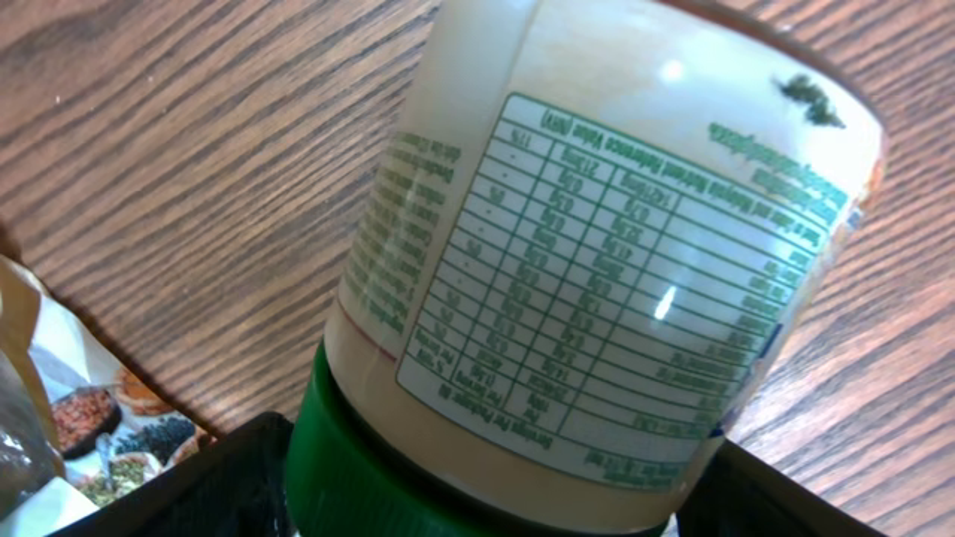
how much to move the arm left or right and up or down so it lines up with the cream bottle seen at <597, 284>
Roughly is fine.
right by 0.01 m, up by 0.05 m
